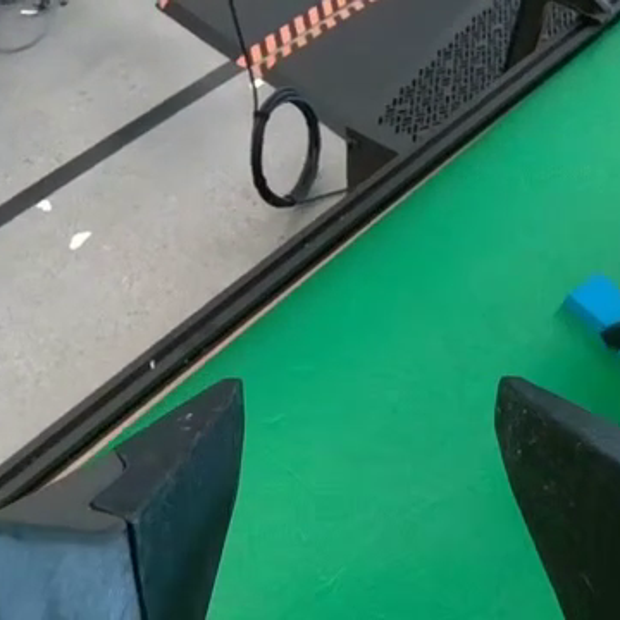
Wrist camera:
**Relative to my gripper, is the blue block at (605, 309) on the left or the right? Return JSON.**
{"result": "right"}

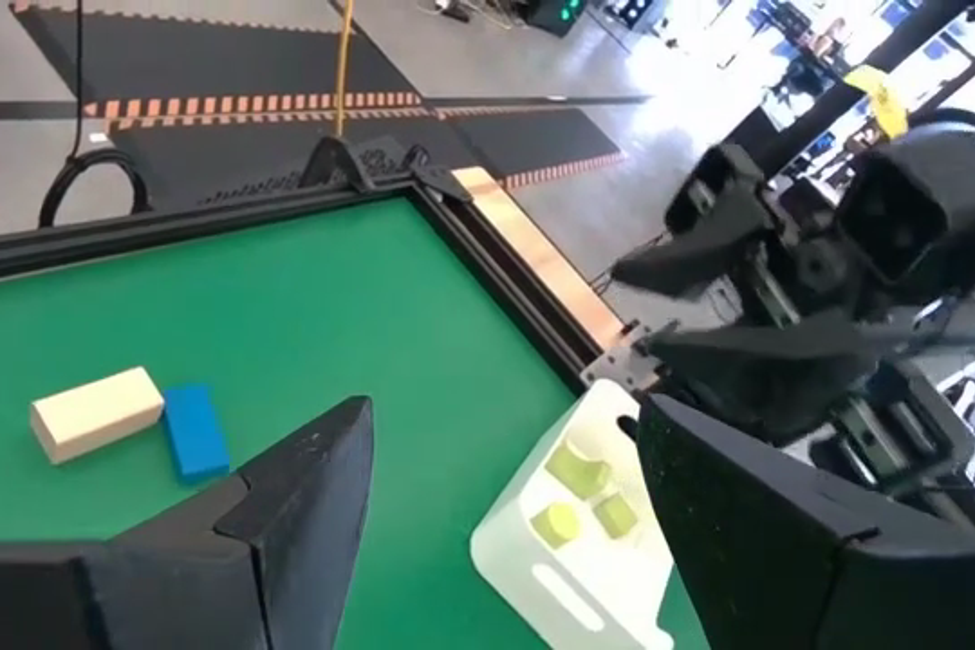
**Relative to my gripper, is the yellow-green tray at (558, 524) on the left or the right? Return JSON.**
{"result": "right"}

